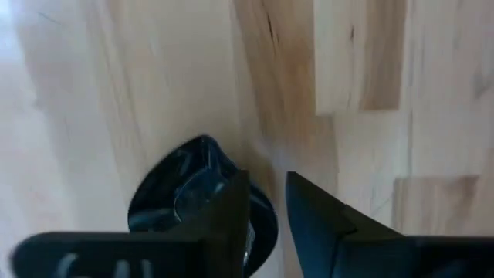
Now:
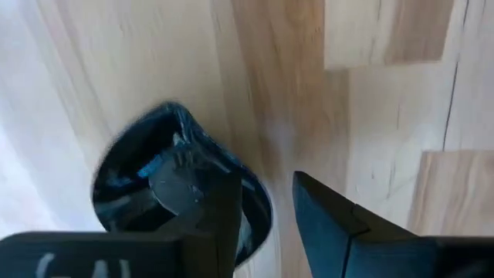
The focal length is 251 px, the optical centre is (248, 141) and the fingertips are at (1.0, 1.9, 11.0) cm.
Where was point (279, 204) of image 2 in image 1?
[281, 223]
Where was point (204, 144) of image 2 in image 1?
[226, 167]
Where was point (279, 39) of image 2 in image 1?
[282, 91]
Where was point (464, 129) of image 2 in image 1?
[424, 161]
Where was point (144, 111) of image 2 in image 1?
[178, 145]
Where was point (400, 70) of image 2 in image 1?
[371, 116]
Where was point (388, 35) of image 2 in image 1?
[360, 92]
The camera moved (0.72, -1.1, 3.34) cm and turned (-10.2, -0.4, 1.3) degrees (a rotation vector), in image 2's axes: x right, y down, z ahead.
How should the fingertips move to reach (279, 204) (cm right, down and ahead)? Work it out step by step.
In image 1: (281, 223)
Lens distortion: small
Corrected for the turn = (281, 223) rotated by (10.2, 0.4, -1.3) degrees = (283, 175)
Shift in y = 175 - 204 = -29 px
Pixels from centre = 175 - 141 = 34 px
Depth = (focal length * move down - pixels from centre * move ahead) / shift = (251 * (-1.1) - 34 * 3.34) / (-29) = (-276.1 - 113.56) / (-29) = -389.66 / (-29) = 13.4 cm
Right of the camera = (x - centre x) * depth / focal length = (279 - 248) * 13.4 / 251 = 1.7 cm
Down from the camera = (y - centre y) * depth / focal length = (204 - 141) * 13.4 / 251 = 3.4 cm
Offset = (right, down, depth) - fingertips = (1.7, 3.4, 13.4) - (1.0, 1.9, 11.0) = (0.7, 1.5, 2.4) cm
Between the fingers? no
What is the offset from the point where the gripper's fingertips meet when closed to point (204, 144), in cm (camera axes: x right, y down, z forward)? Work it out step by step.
In image 1: (226, 167)
Lens distortion: small
Corrected for the turn = (226, 167) rotated by (10.2, 0.4, -1.3) degrees = (228, 123)
Shift in x = 228 - 204 = 24 px
Pixels from centre = 228 - 248 = -20 px
Depth = (focal length * move right - pixels from centre * move ahead) / shift = (251 * 0.72 - (-20) * 3.34) / 24 = (180.72 - (-66.8)) / 24 = 247.52 / 24 = 10.3 cm
Right of the camera = (x - centre x) * depth / focal length = (204 - 248) * 10.3 / 251 = -1.8 cm
Down from the camera = (y - centre y) * depth / focal length = (144 - 141) * 10.3 / 251 = 0.1 cm
Offset = (right, down, depth) - fingertips = (-1.8, 0.1, 10.3) - (1.0, 1.9, 11.0) = (-2.8, -1.8, -0.7) cm
Between the fingers? no
